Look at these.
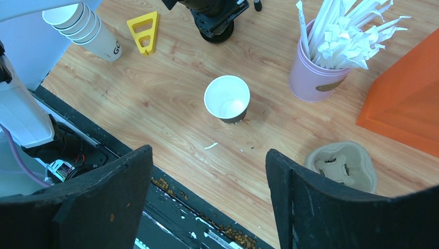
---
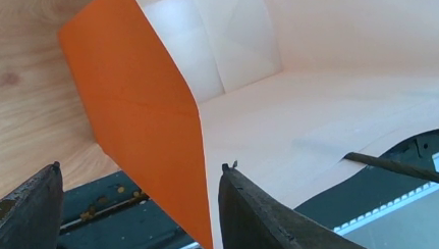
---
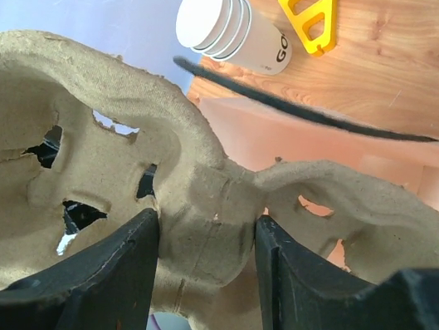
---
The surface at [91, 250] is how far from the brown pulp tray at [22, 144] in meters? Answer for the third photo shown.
about 0.078 m

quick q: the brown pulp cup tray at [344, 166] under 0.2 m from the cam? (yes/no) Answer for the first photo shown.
no

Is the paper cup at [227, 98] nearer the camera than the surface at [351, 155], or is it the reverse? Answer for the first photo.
the surface at [351, 155]

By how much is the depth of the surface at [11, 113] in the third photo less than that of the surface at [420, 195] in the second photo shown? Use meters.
0.436 m

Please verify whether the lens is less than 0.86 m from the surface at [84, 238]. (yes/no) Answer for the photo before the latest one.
yes

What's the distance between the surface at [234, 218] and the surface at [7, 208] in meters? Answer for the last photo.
about 0.098 m

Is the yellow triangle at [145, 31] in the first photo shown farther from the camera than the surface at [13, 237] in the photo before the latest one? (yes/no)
yes

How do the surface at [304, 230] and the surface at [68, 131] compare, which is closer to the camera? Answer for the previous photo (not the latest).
the surface at [304, 230]

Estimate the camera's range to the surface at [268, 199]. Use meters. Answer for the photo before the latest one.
about 0.116 m

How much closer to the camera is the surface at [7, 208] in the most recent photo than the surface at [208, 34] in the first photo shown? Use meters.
0.290 m

